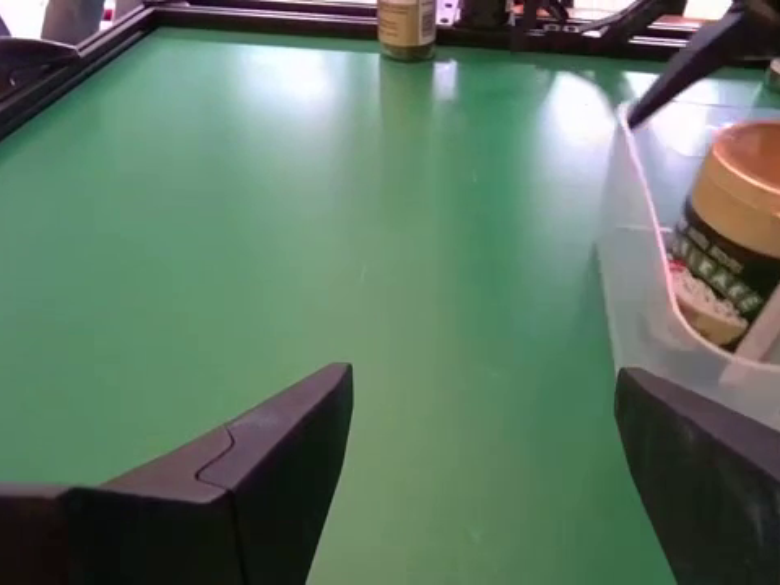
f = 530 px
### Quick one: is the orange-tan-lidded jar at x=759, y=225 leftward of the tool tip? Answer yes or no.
No.

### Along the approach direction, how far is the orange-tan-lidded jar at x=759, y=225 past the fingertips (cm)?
9.9 cm.

